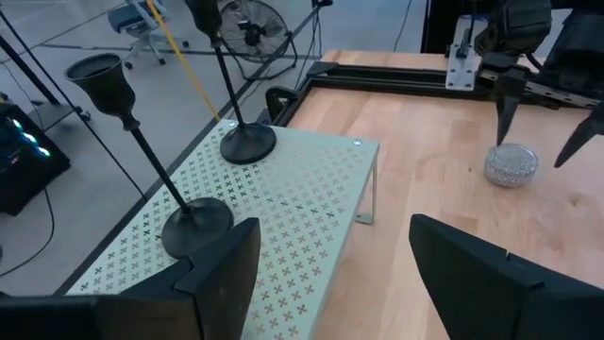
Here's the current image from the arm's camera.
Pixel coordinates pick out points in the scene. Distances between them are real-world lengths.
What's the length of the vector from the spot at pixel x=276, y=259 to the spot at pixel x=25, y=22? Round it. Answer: 639 centimetres.
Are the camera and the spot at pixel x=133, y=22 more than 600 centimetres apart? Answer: No.
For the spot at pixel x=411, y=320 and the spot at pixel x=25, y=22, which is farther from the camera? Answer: The spot at pixel x=25, y=22.
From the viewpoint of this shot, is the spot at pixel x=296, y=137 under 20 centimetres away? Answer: No.
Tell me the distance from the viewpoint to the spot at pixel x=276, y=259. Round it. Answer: 26 centimetres.
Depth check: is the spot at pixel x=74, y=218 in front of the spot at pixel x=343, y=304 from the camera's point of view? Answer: No.
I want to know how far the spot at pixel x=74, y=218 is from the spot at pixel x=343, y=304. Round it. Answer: 193 centimetres.
